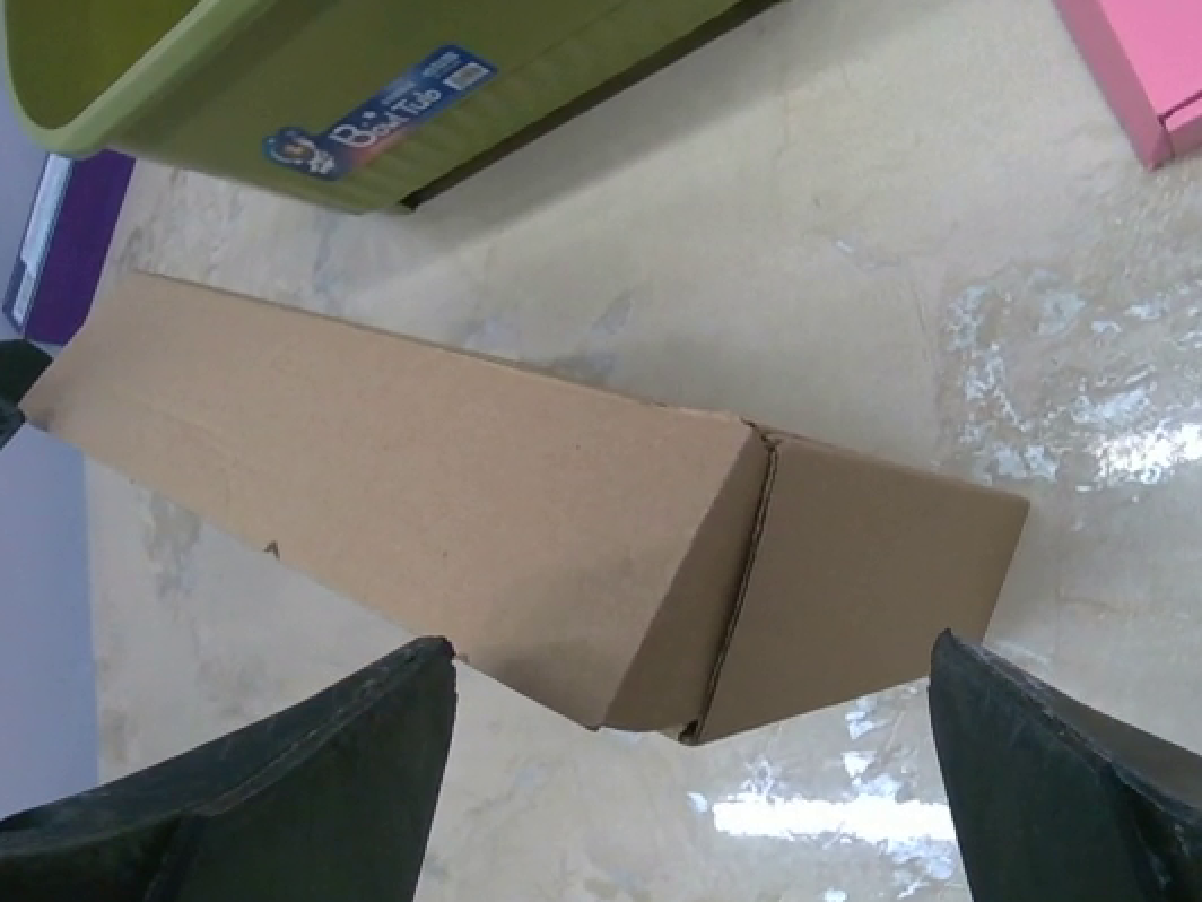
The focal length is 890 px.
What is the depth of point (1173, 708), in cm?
28.0
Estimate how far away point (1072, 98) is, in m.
0.30
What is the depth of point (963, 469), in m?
0.32
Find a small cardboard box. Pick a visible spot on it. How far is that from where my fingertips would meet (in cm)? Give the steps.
Where the fingertips would meet: pixel (687, 654), depth ≈ 14.9 cm
Small cardboard box: pixel (701, 577), depth ≈ 15.2 cm
Ahead = object depth − fingertip depth = 15.2 − 14.9 = 0.3 cm
Right of the fingertips ≈ 0.2 cm
Down from the fingertips ≈ -1.3 cm
Total distance = √(ahead² + right² + down²) = √(0.3² + 0.2² + (-1.3)²) = 1.3 cm
